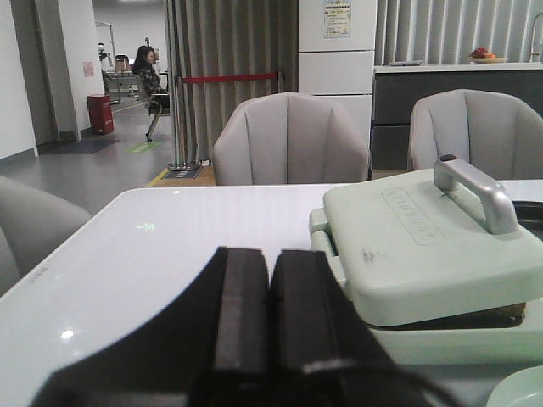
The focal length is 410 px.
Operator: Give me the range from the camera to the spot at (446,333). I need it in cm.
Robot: 34.0
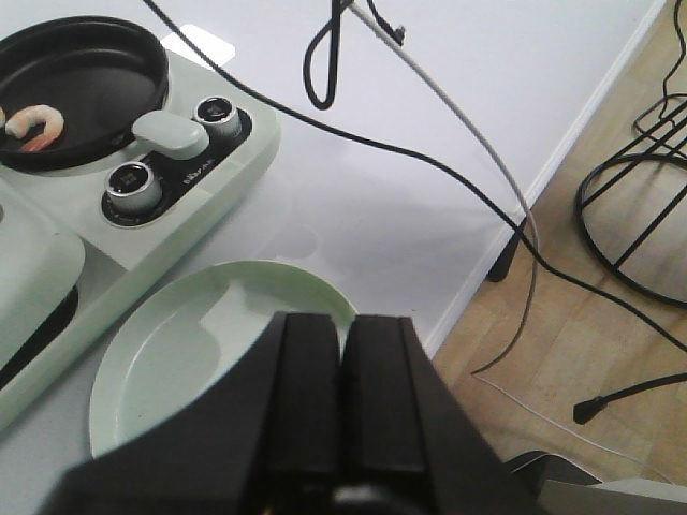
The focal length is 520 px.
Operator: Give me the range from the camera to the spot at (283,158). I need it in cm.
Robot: 48.1
